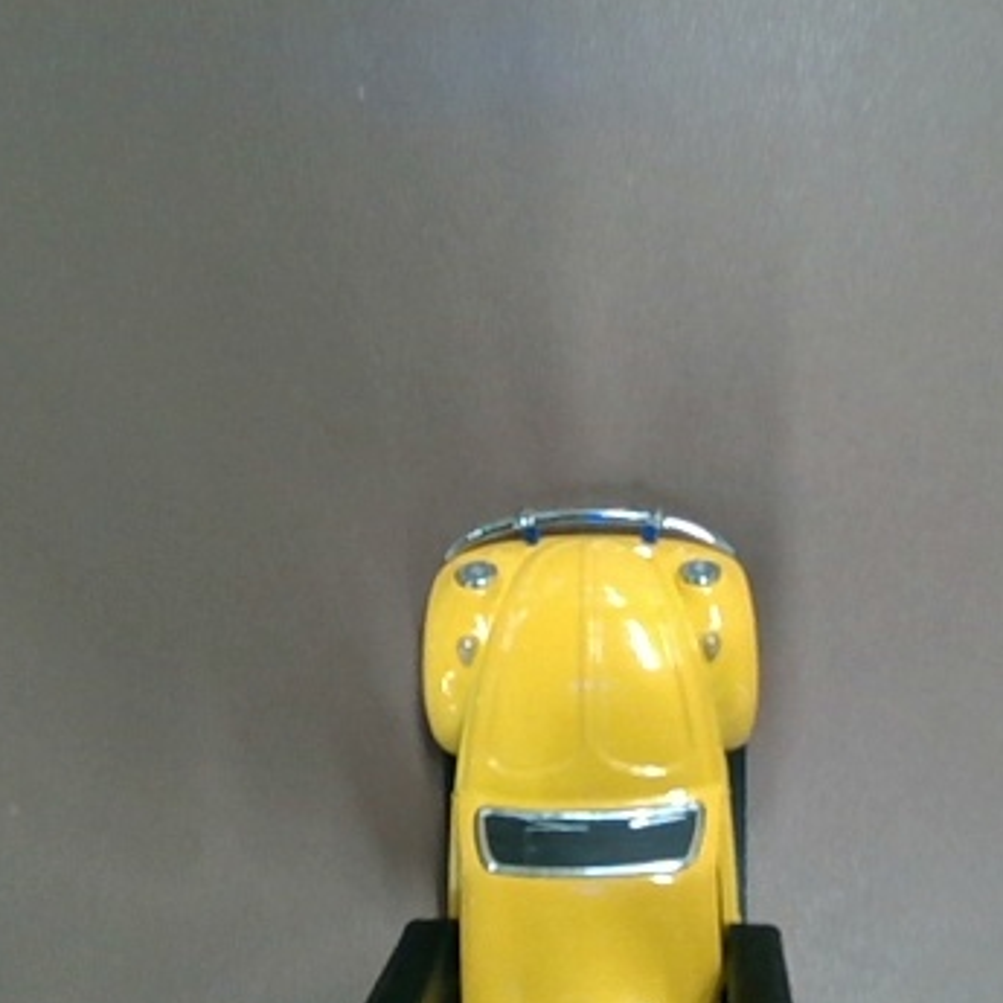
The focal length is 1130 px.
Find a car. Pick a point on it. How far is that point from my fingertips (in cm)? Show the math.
Where the fingertips would meet: pixel (598, 989), depth ≈ 16.4 cm
Car: pixel (591, 632), depth ≈ 14.7 cm
Ahead = object depth − fingertip depth = 14.7 − 16.4 = -1.7 cm
Right of the fingertips ≈ 0.0 cm
Down from the fingertips ≈ -5.3 cm
Distance = √(ahead² + right² + down²) = √((-1.7)² + 0.0² + (-5.3)²) = 5.6 cm
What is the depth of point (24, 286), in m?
0.160
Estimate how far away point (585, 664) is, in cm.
14.6
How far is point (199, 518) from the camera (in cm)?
16.6
